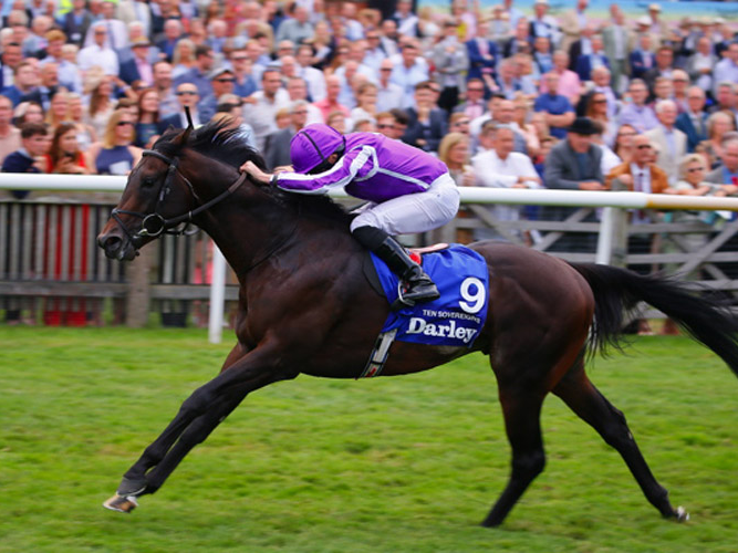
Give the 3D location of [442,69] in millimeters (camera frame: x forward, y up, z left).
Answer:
(23019, 2250, -792)

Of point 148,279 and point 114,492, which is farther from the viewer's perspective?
point 148,279

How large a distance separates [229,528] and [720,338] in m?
2.92

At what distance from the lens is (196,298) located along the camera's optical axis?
15.6m

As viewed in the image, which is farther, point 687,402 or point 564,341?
point 687,402

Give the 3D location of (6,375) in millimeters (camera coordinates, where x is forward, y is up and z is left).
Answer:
(13248, -619, 2268)

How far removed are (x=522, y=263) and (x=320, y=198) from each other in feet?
3.25

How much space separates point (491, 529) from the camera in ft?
30.3

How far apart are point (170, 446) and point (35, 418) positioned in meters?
3.07

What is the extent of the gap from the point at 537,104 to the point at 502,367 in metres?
12.0

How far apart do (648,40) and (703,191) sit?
7.75 meters

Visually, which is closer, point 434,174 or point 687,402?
point 434,174

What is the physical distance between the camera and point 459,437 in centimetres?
1171

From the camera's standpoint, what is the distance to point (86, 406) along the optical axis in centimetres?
1215

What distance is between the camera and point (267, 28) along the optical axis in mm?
22620

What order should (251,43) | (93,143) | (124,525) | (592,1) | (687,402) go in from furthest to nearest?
(592,1), (251,43), (93,143), (687,402), (124,525)

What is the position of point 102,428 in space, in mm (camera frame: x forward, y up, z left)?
(11384, -817, 1432)

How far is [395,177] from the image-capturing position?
9.55 meters

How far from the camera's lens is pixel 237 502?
955cm

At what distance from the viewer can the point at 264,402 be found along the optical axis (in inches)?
504

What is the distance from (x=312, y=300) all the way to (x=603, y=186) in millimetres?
8609

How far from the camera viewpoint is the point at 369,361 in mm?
9531

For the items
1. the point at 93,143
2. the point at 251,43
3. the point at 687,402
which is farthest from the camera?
the point at 251,43
